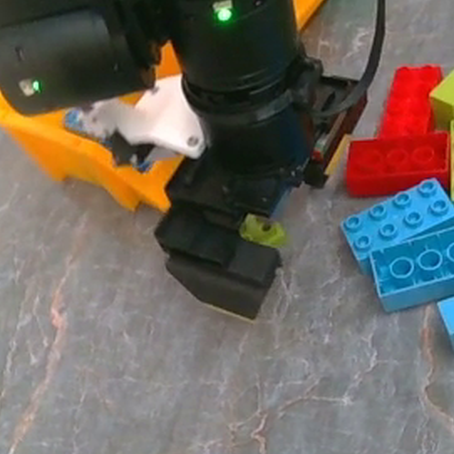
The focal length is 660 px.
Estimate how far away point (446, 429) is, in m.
0.33
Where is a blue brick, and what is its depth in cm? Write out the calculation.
Pixel: (423, 210)
Edges: (351, 249), (450, 199)
Apparent size = √((450 - 351)² + (249 - 199)²) = 111 px
Physical size ≈ 6.4 cm
Distance from the camera = focal length × physical size / apparent size = 660 × 6.4 / 111 = 38.1 cm
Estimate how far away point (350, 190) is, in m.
0.43
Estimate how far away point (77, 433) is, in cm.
40.6
